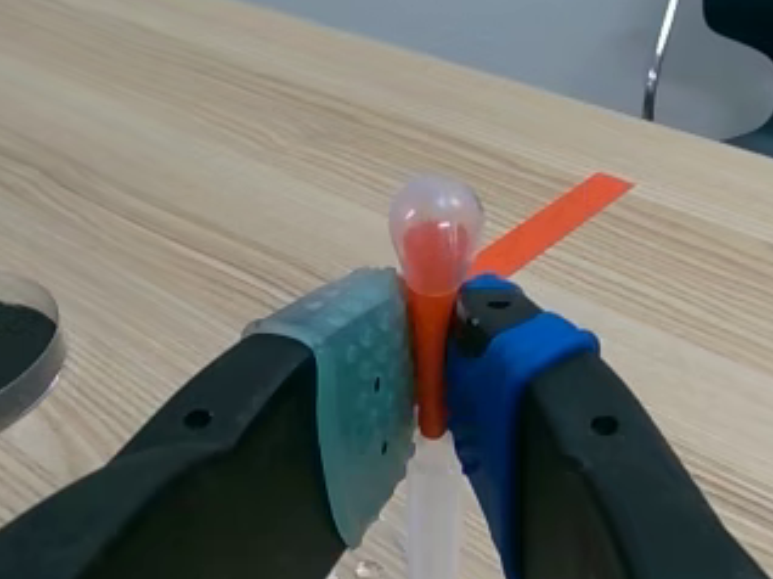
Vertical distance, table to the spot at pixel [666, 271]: 0.0 inches
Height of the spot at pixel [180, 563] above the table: 5.6 inches
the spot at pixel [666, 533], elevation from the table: 5.9 inches
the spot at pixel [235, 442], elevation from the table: 5.8 inches
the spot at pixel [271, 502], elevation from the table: 5.4 inches
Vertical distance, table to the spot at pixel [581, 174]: 0.0 inches
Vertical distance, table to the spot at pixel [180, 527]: 5.7 inches
